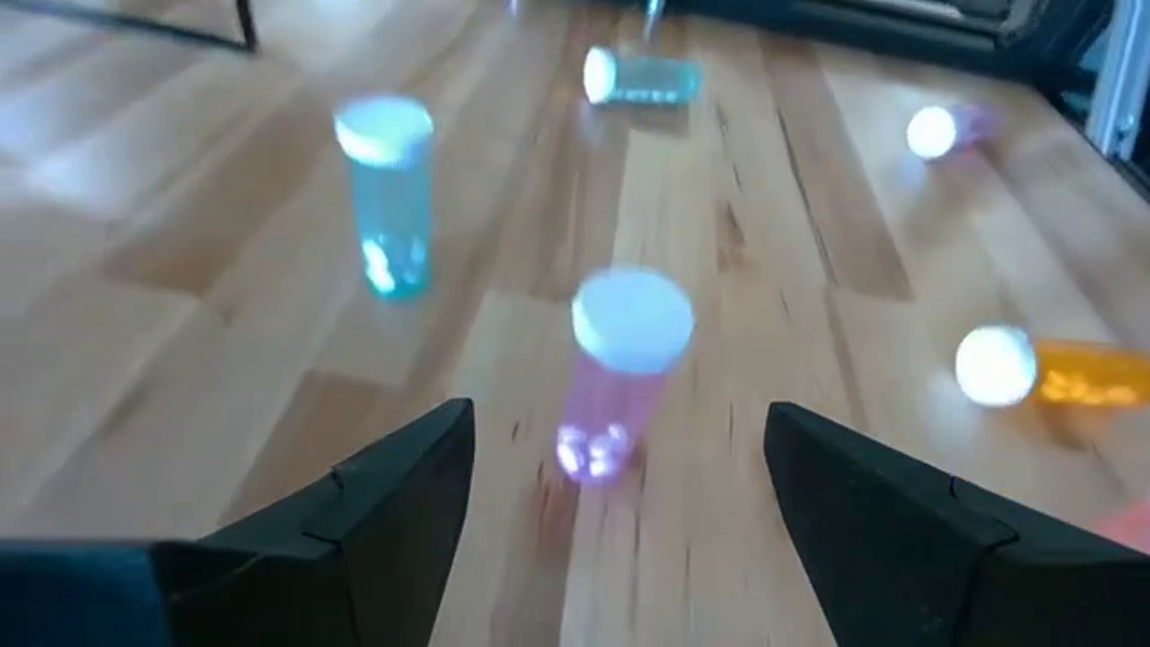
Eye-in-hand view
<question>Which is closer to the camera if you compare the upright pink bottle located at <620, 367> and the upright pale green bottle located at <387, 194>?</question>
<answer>the upright pink bottle</answer>
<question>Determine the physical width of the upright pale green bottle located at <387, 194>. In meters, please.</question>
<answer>about 0.02 m</answer>
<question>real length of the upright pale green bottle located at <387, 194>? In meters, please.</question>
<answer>about 0.07 m</answer>
